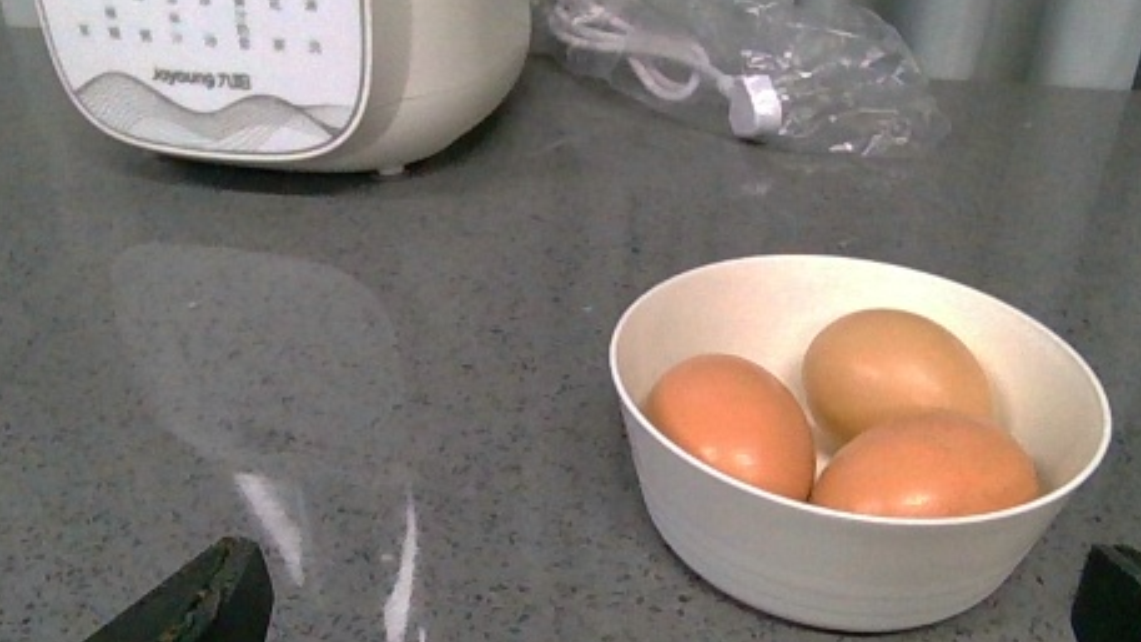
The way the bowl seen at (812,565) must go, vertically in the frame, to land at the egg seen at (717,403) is up.
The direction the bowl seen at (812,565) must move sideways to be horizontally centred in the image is left.
